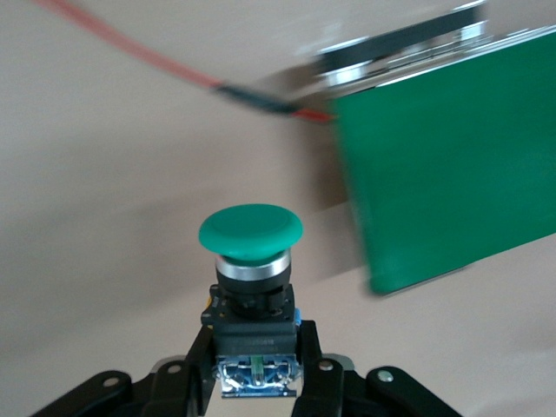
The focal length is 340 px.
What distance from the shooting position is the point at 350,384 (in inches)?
4.44

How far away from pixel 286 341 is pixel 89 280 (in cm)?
21.4

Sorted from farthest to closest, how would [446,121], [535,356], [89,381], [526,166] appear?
[535,356], [526,166], [446,121], [89,381]

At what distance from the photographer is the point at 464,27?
21.7cm

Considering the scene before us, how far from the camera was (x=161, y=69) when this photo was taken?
22.8 centimetres

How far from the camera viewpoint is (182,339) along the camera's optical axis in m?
0.316

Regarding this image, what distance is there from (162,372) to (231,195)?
17.2 cm

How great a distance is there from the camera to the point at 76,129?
23.1cm

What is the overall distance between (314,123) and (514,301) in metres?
0.326

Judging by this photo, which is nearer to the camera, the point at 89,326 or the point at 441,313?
the point at 89,326

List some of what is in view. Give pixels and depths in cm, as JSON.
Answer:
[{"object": "green button", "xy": [250, 234], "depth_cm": 12.4}]

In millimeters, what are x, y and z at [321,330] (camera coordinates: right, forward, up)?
(42, 347, -122)

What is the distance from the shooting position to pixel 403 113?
0.203 metres

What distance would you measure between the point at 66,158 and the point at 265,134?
144 millimetres

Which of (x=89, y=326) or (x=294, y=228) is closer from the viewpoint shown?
(x=294, y=228)

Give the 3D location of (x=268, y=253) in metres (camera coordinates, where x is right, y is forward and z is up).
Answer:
(-0.005, 0.122, -0.015)

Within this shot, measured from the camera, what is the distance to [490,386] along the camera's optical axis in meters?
0.442

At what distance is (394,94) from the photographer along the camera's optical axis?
197mm
